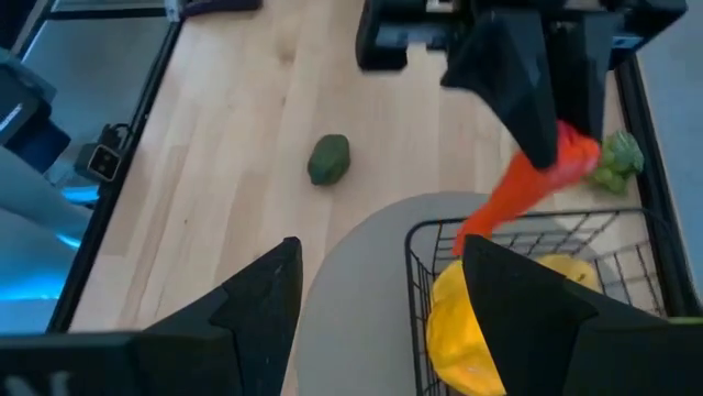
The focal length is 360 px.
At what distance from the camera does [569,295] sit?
2.68 inches

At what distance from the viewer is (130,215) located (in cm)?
51.4

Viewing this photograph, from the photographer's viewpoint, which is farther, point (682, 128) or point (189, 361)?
point (682, 128)

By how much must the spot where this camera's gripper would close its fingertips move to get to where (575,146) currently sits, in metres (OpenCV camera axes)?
(0.101, -0.043, 0.065)

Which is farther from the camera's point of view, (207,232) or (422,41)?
(207,232)

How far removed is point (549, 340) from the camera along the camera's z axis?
0.223 ft

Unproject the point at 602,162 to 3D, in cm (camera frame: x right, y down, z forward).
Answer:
(29.5, -3.9, 40.8)

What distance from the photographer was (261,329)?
0.068m

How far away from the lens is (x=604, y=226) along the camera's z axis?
1.360ft

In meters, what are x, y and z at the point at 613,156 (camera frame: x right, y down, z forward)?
(0.301, -0.044, 0.399)

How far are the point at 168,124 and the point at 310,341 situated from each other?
0.410 m

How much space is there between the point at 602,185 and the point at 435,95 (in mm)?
247

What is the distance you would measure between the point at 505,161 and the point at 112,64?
1.967 metres

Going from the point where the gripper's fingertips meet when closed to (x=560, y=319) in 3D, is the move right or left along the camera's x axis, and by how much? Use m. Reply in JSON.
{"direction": "right", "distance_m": 0.028}

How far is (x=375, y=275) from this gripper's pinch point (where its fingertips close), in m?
0.329

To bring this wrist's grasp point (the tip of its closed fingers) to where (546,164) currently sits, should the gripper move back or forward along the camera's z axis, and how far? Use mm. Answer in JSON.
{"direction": "forward", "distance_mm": 66}

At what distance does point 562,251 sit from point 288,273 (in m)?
0.425

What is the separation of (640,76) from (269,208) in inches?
21.07

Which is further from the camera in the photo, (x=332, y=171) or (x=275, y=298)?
(x=332, y=171)

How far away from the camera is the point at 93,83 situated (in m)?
1.709

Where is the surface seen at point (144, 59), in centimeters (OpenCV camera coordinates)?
(-99.4, -66.3, 172.2)

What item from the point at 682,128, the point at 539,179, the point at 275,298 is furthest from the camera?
the point at 682,128

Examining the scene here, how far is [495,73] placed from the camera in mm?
187

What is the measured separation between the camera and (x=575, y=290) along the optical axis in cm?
7.1

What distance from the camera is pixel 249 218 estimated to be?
486 millimetres

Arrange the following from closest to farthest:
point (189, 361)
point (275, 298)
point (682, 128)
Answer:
point (189, 361) → point (275, 298) → point (682, 128)

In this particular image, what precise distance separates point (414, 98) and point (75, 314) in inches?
21.75
